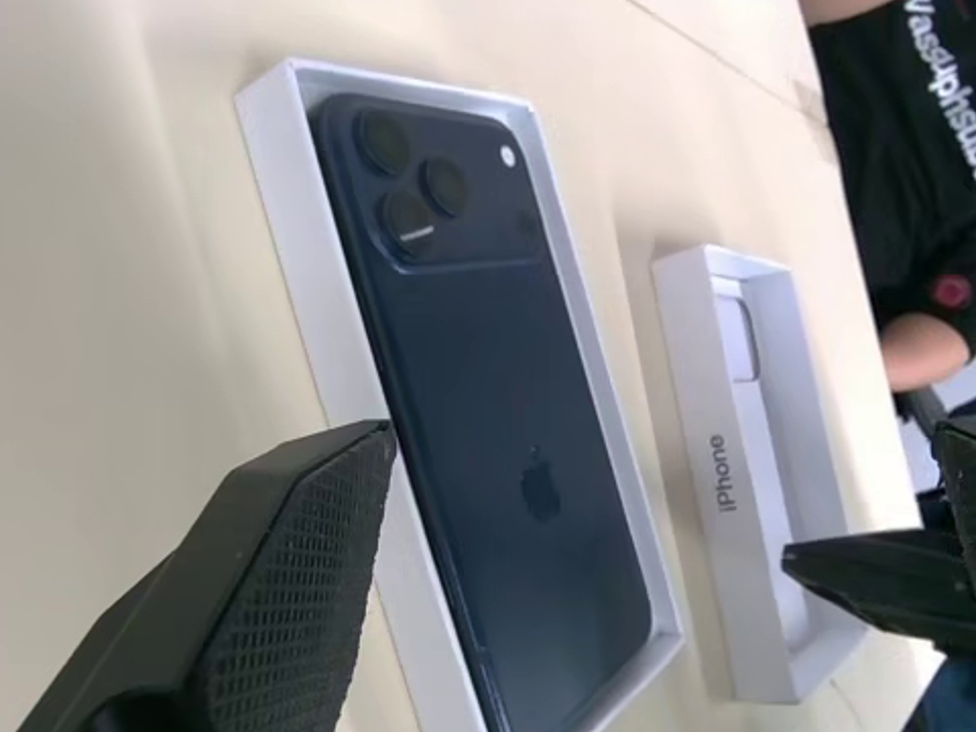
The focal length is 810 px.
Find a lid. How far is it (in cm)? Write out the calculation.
Location: (747, 497)
Edges: (721, 248), (808, 695)
Size in pixels = √((808 − 721)² + (695 − 248)²) = 455 px
Real size ≈ 18.1 cm
Depth = focal length × real size ÷ size in pixels = 810 × 18.1 ÷ 455 = 32.2 cm
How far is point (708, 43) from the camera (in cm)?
43.8
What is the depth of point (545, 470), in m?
0.207
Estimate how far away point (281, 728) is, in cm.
6.9
